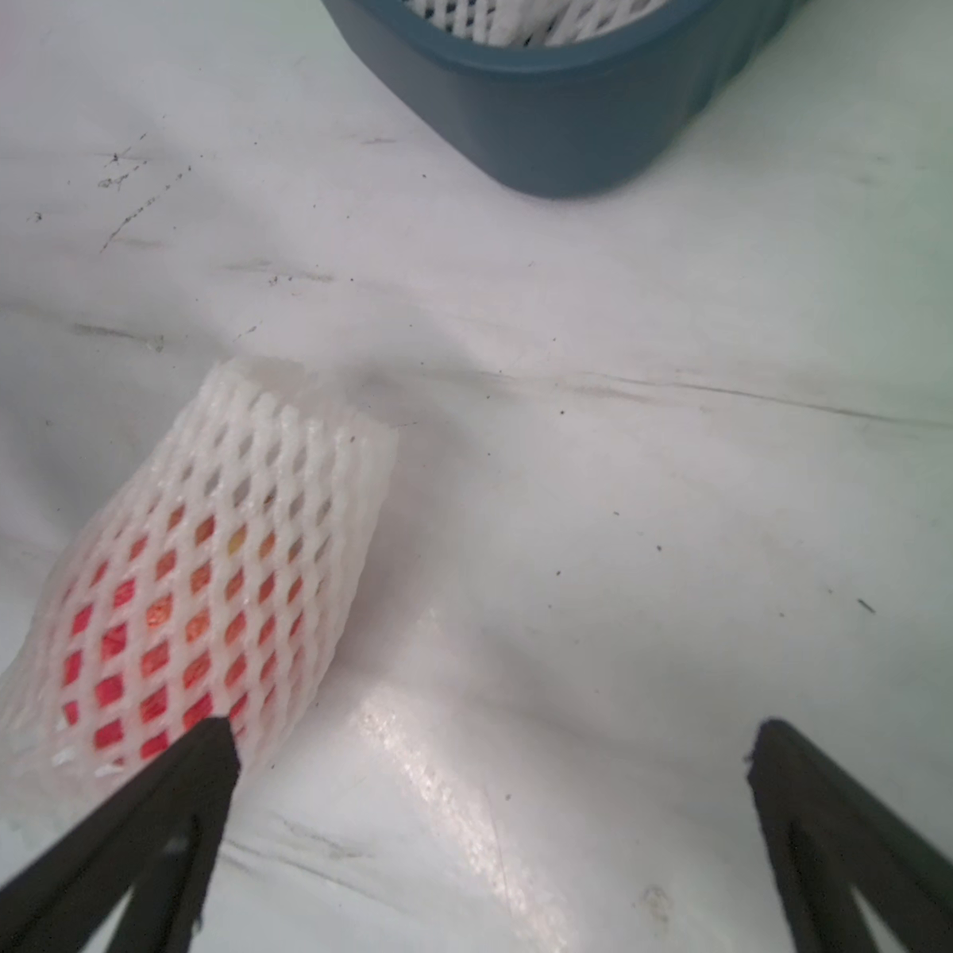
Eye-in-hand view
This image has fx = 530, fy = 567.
Before approaching the dark blue bin at pixel (559, 117), how far must I move horizontally and vertically to be lined up? (Unit: mm)
Answer:
Correction is 16 millimeters to the right and 99 millimeters up.
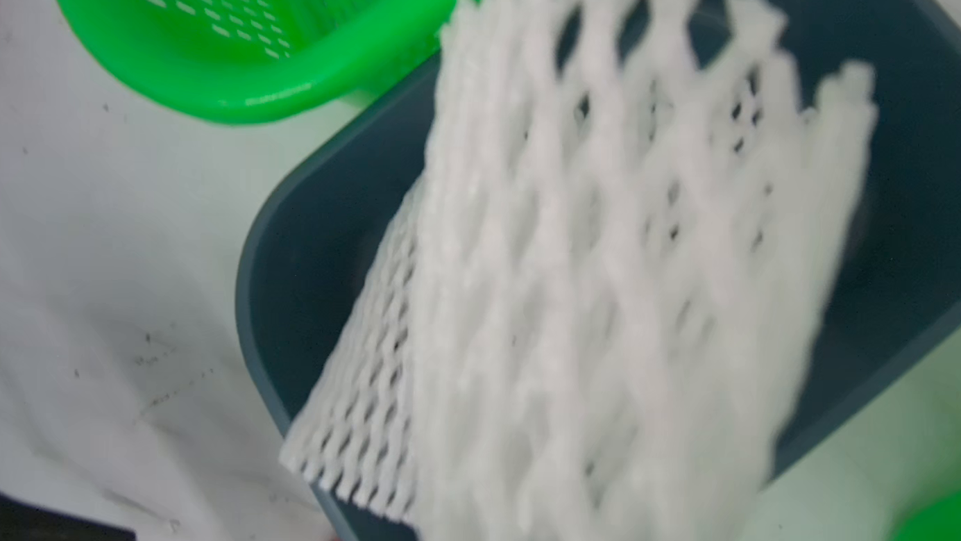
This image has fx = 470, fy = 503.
Before approaching the dark blue bin at pixel (942, 227), how far must I move horizontally and vertically to be lined up? (Unit: mm)
Answer:
Correction is 142 millimeters to the right and 16 millimeters up.
